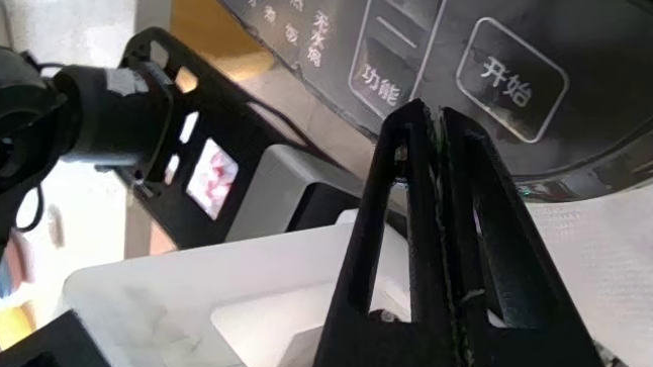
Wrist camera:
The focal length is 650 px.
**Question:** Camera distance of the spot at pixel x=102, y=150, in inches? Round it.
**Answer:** 22 in

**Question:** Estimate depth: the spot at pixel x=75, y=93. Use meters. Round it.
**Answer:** 0.53 m

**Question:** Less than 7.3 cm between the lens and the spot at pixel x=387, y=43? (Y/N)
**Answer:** N

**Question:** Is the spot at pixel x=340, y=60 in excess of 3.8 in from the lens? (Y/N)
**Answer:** Y

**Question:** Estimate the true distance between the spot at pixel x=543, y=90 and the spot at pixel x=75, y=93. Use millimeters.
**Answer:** 482 mm

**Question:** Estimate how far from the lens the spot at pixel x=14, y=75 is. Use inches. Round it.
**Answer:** 19 in

